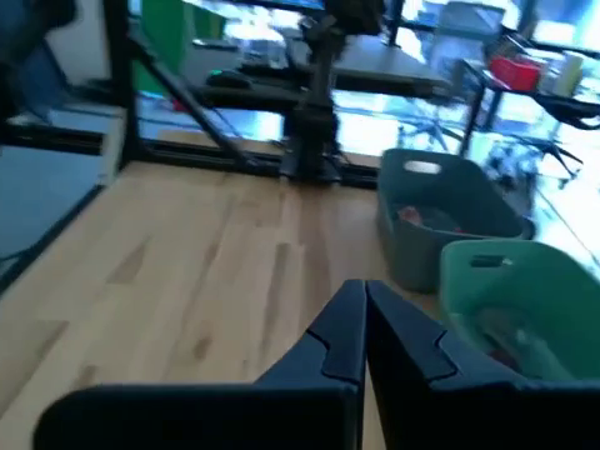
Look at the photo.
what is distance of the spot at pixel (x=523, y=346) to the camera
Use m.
Estimated at 0.50 metres.

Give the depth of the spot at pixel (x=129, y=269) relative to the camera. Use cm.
Approximately 57 centimetres.

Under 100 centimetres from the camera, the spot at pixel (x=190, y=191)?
yes

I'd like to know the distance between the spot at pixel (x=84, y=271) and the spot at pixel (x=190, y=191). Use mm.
Roughly 252 millimetres in a straight line.

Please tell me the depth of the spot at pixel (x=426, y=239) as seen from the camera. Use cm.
Close to 52 centimetres.

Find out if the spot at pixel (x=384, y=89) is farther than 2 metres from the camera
no

